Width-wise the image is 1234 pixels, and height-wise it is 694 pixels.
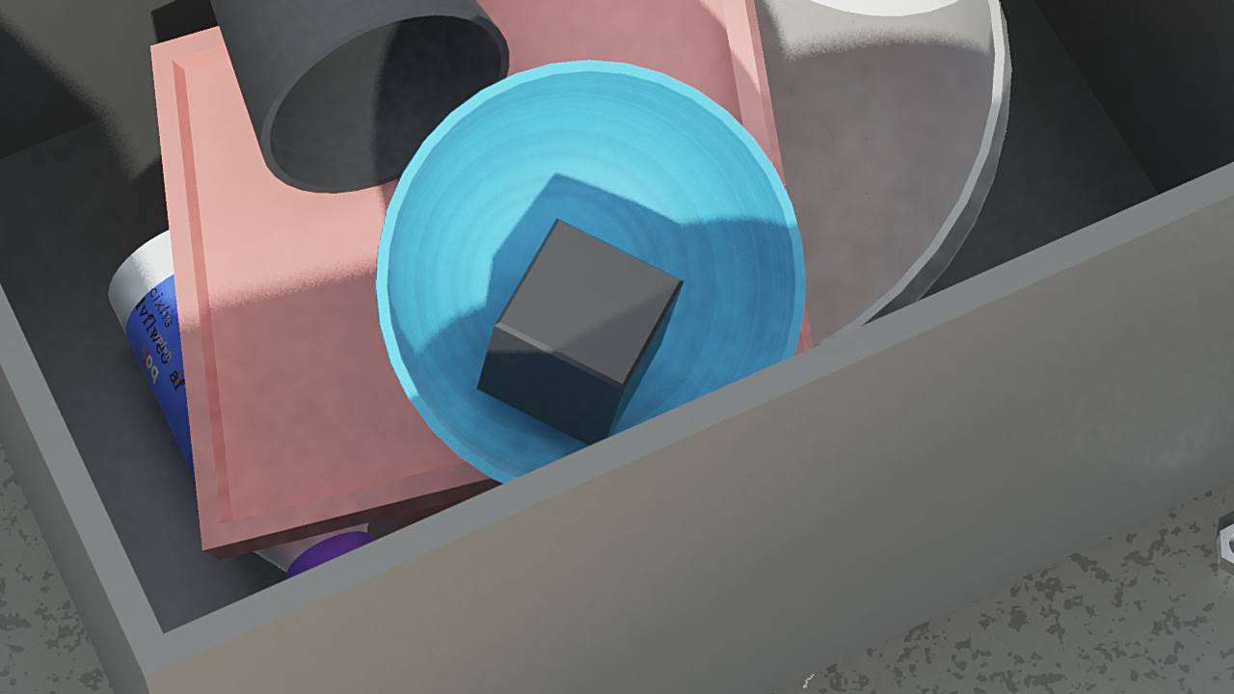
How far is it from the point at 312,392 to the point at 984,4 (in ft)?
0.797

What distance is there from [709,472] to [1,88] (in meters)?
0.345

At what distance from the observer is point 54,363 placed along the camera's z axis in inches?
47.10

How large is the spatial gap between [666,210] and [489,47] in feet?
0.267

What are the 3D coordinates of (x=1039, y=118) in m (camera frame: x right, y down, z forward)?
(0.146, -0.079, 1.240)

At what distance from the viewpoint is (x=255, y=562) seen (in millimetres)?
1163

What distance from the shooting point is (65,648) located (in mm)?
1154

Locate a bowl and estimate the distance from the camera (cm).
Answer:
(611, 186), 107.2 cm

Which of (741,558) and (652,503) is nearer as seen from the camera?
(652,503)

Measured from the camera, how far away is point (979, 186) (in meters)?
1.082

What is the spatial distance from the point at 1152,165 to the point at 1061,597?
0.522 ft

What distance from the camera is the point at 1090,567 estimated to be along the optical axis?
1167 millimetres

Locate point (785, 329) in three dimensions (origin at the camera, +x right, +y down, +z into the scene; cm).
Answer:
(4.9, -0.5, 104.5)

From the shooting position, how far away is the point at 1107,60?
122.0cm

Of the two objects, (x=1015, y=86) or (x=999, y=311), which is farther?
(x=1015, y=86)

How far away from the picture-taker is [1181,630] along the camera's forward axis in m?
1.157

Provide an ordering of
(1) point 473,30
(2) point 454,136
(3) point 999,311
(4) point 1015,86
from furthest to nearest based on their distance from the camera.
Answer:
(4) point 1015,86 → (1) point 473,30 → (2) point 454,136 → (3) point 999,311

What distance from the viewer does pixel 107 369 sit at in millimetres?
1195
